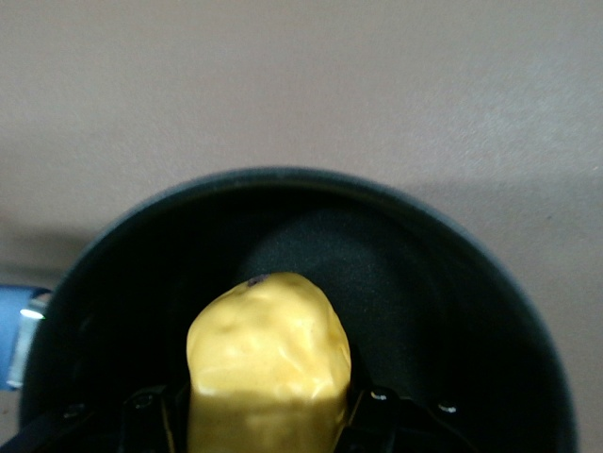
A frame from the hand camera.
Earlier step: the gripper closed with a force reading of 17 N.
Prompt: Distance from camera: which is greater, the spot at pixel x=315, y=162 or the spot at pixel x=306, y=349?
Response: The spot at pixel x=315, y=162.

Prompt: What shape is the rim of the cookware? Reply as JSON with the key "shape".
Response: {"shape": "round"}

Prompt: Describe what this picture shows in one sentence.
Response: A gripper holds a lumpy, shiny yellow object over or inside a dark pan with a blue handle part at the left, resting on a plain beige-brown surface.

Prompt: Estimate the distance from the camera to the spot at x=268, y=364.
Response: 11.5 centimeters.

Prompt: does the spot at pixel x=412, y=323 sit closer to the lens than the spot at pixel x=285, y=416 does
Response: Nope.

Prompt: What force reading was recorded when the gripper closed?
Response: 17 N

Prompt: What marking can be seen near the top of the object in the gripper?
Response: There is a small dark spot near its top.

Prompt: quick check: the spot at pixel x=582, y=43 or the spot at pixel x=173, y=200 closer to cam?
Response: The spot at pixel x=173, y=200.

